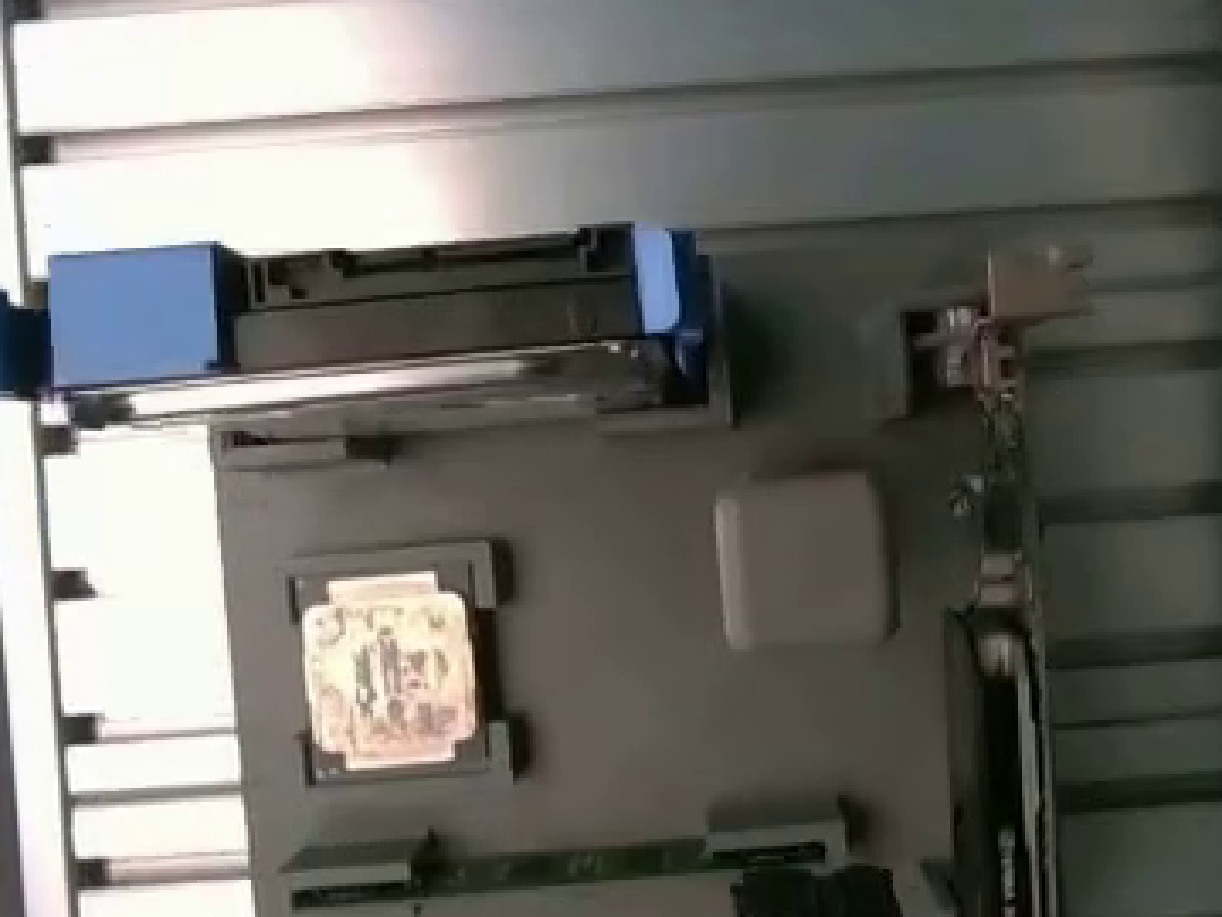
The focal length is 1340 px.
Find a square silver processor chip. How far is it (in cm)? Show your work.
Location: (392, 663)
Endpoints: (382, 579), (397, 765)
Apparent span = sqrt((397 - 382)^2 + (765 - 579)^2) = 187 px
Physical span: about 4.9 cm
Depth = focal length * physical span / apparent span = 1340 * 4.9 / 187 = 35.1 cm
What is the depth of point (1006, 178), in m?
0.371
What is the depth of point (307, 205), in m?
0.367
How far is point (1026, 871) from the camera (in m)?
0.288
